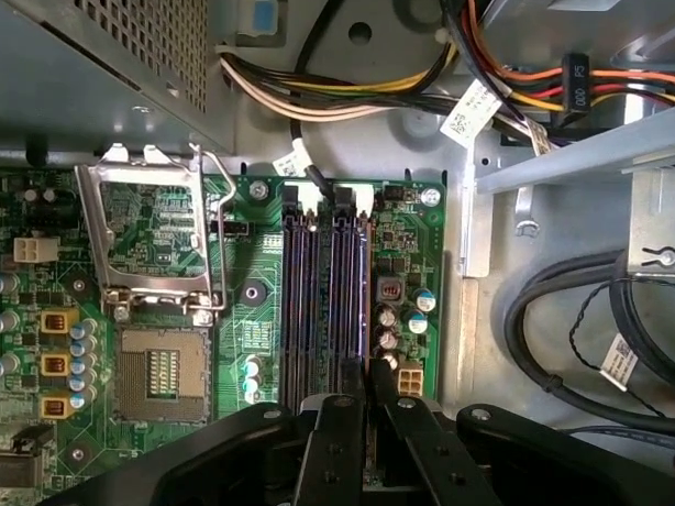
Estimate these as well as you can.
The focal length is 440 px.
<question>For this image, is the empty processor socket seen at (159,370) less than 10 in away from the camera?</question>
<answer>yep</answer>
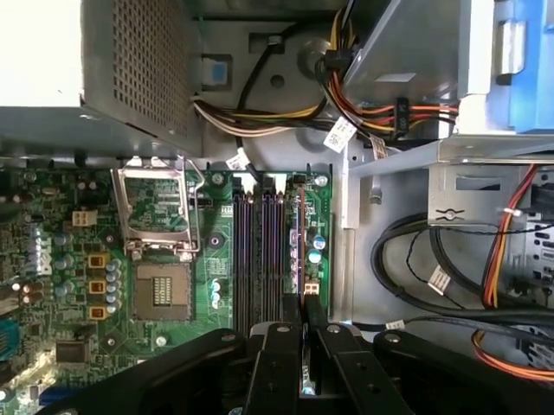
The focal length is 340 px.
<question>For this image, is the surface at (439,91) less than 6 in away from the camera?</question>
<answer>nope</answer>
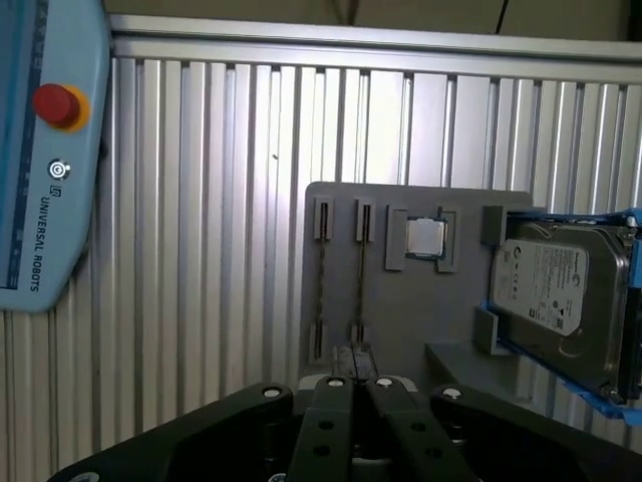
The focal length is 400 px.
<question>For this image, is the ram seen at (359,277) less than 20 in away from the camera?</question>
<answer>yep</answer>
